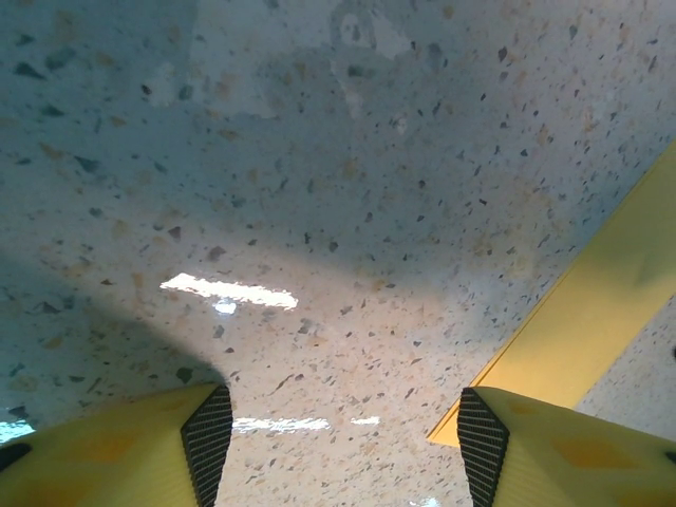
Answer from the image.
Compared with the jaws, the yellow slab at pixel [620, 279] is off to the right.
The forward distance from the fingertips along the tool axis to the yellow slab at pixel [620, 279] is 0.074 meters.
